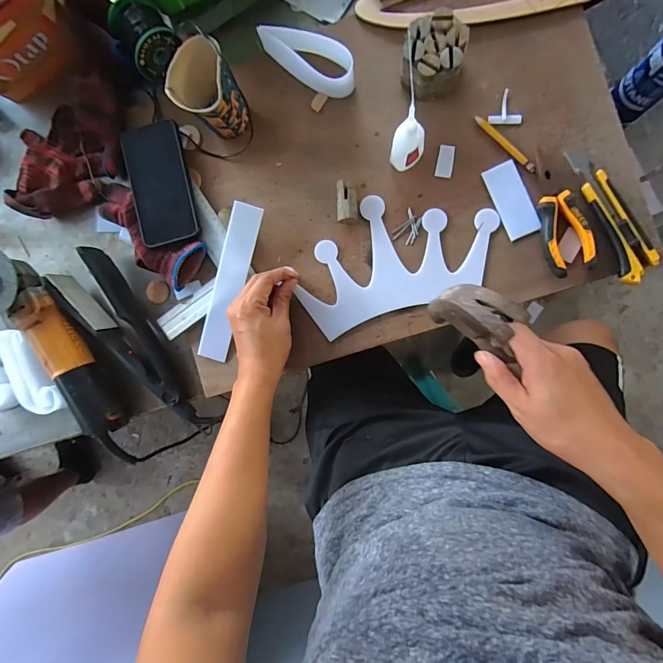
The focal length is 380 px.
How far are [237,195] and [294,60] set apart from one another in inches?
7.03

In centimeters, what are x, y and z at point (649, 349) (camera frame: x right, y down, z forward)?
(95.3, 5.3, 113.4)

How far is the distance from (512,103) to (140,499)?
1.545 metres

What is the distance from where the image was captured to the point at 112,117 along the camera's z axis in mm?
526

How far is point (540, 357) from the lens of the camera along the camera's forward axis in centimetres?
32.1

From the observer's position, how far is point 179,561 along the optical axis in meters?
0.340

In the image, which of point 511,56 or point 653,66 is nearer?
point 511,56

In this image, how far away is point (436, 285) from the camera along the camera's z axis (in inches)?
18.81

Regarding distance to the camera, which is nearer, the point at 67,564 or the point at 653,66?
the point at 653,66

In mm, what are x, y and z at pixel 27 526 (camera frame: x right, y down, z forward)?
(-1123, 721, 1396)

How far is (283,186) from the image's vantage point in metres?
0.508

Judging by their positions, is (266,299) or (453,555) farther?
(266,299)

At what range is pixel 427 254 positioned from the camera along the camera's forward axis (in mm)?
481

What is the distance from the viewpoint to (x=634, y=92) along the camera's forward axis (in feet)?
1.815

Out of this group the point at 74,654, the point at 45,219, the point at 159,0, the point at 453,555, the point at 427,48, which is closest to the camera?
the point at 453,555

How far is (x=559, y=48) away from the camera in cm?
45.5

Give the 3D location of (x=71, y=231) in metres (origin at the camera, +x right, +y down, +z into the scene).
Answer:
(-0.390, -0.150, 0.568)

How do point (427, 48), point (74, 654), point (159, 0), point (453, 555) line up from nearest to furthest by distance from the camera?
point (453, 555) < point (427, 48) < point (159, 0) < point (74, 654)

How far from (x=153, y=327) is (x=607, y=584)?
587 mm

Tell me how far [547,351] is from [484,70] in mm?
366

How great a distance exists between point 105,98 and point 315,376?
493 millimetres

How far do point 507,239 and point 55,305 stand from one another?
60.1 cm

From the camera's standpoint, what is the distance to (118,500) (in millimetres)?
1350
